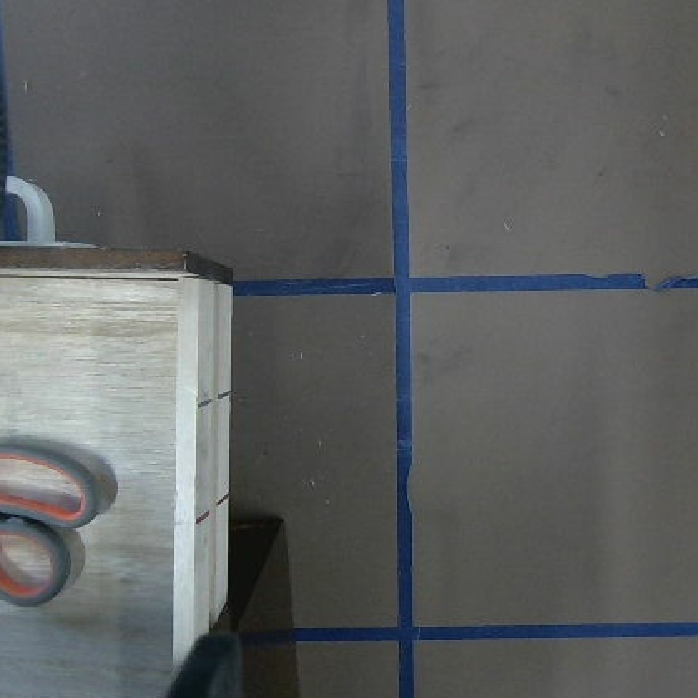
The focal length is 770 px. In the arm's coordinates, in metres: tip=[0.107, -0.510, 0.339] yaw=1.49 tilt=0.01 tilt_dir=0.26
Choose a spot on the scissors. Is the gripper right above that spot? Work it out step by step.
Scissors: at (7, 507)
Going straight down, the gripper lands at: (432, 393)
Offset right in the picture: about -0.210 m
Offset up in the picture: about -0.032 m
Picture right, in the arm's axes = (cos(yaw), sin(yaw)) = (cos(1.49), sin(1.49)) = (0.081, 0.997)
Picture up, in the arm's axes = (-sin(yaw), cos(yaw)) = (-0.997, 0.081)
Move = offset right * picture right + offset up * picture up = -0.210 * (0.081, 0.997) + (-0.032) * (-0.997, 0.081) = (0.015, -0.212) m
Goal = tip + move = (0.107, -0.510) + (0.015, -0.212) = (0.122, -0.722) m
Length of the move = sqrt(0.015^2 + (-0.212)^2) = 0.213 m
Lined up (within 0.02 m)? 0.213 >= 0.02, so no
